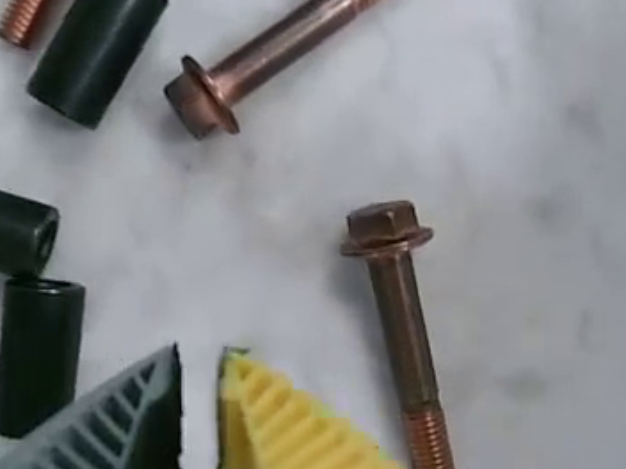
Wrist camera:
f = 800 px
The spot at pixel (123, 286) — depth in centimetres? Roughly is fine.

19 centimeters

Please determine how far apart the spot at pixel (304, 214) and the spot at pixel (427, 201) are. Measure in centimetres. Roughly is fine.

3 centimeters

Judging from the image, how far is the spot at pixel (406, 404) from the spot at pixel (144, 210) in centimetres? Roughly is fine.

8 centimeters

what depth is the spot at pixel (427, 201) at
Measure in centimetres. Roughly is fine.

19 centimeters

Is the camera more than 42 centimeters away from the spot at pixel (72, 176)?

No

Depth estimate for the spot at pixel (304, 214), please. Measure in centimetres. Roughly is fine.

19 centimeters

